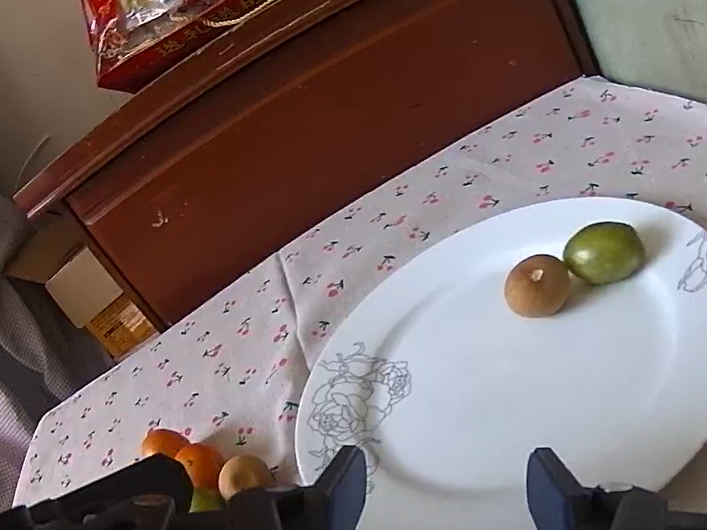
I'd like to know the width of the brown kiwi at column 536, row 290. Answer: 3.0 centimetres
